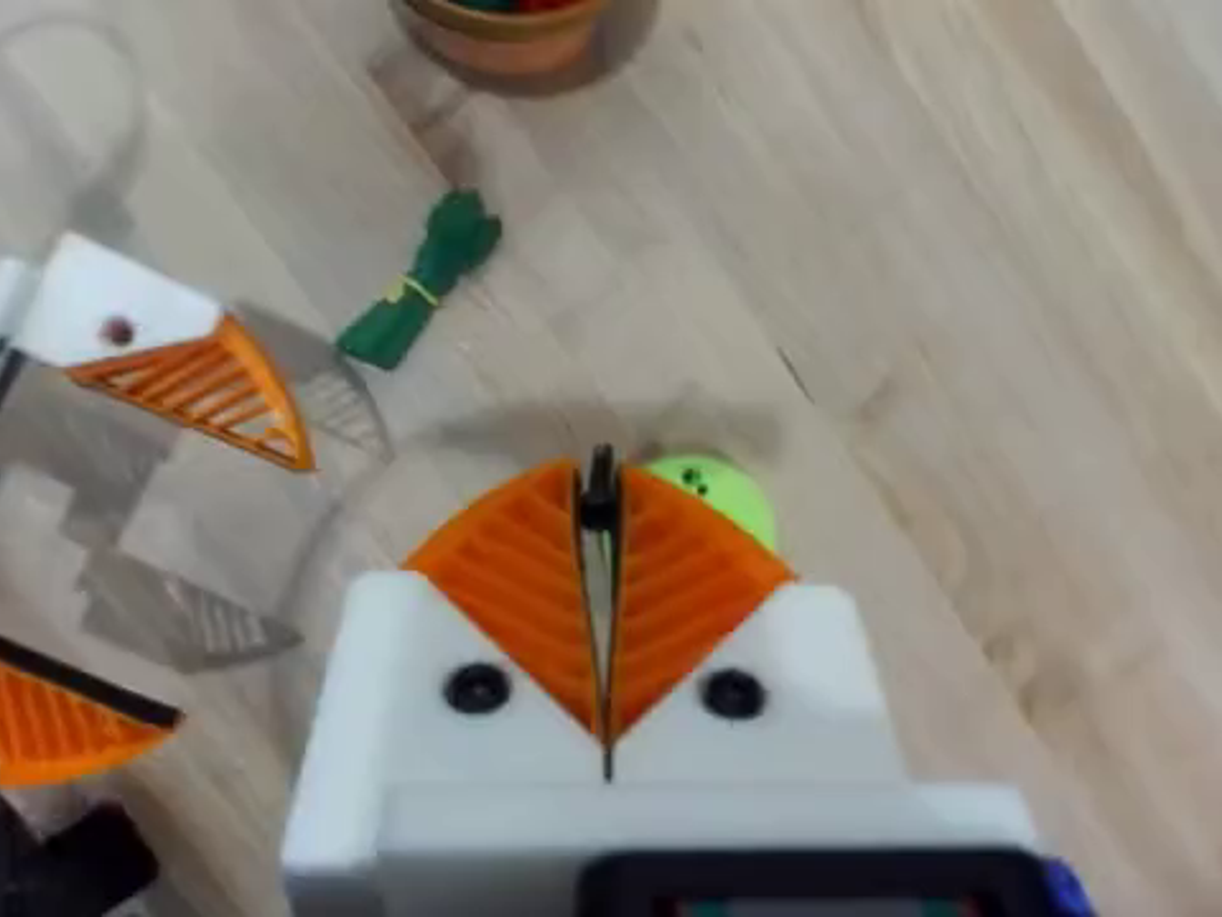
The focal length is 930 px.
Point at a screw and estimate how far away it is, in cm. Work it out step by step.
Position in the image: (477, 686)
Edge pixels: (444, 689), (510, 689)
Size in the image = 510 − 444 = 66 px
Physical size ≈ 1.0 cm
Distance = focal length × physical size ÷ size in the image = 930 × 1.0 ÷ 66 = 14.1 cm
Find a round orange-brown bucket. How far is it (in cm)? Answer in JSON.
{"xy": [495, 42], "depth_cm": 40.3}
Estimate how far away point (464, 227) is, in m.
0.445
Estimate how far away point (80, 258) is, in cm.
28.3
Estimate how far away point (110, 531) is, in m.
0.460
